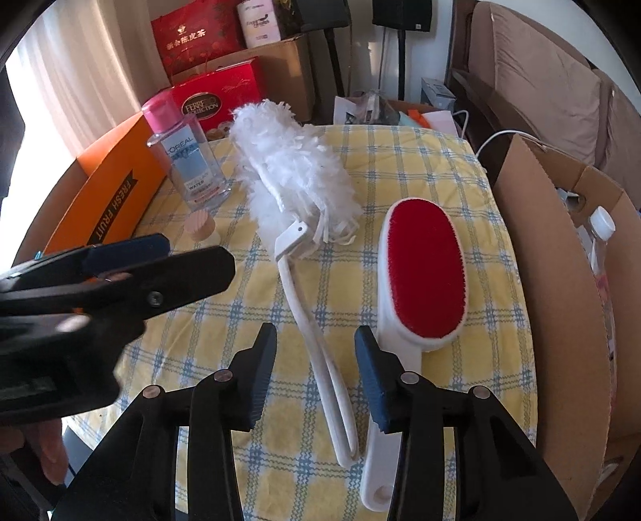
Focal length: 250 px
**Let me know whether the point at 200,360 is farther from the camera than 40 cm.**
no

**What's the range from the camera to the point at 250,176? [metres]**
It's 0.203 m away.

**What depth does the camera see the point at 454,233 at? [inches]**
Estimated at 5.7 in.

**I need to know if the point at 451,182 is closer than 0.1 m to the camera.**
no

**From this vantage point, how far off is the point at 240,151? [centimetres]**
Roughly 20.7 cm from the viewpoint.

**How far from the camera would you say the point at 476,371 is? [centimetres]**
It's roughly 11.8 cm from the lens.

